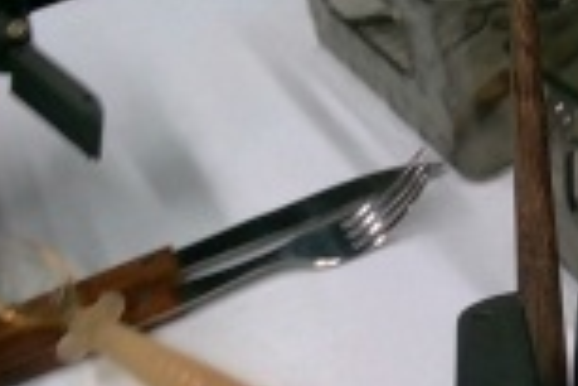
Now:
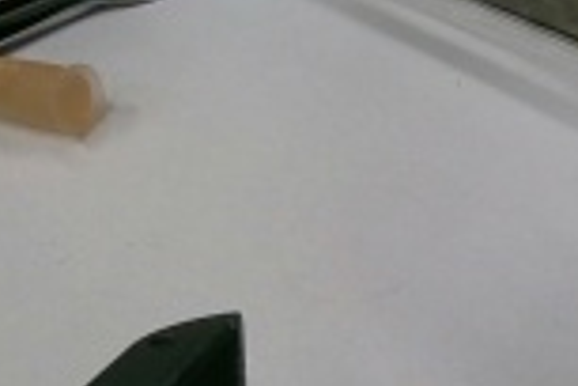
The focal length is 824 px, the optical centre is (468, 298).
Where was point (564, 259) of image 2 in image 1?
out of view
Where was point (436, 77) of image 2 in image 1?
out of view
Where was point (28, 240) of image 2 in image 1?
out of view
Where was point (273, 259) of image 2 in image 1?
out of view
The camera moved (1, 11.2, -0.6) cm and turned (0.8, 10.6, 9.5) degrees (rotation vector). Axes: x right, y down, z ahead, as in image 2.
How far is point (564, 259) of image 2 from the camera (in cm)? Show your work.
Same point in image 1: out of view, so can't triangulate
Estimated depth ≈ 18.8 cm
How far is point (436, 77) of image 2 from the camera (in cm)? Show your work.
Same point in image 1: out of view, so can't triangulate
Estimated depth ≈ 24.2 cm
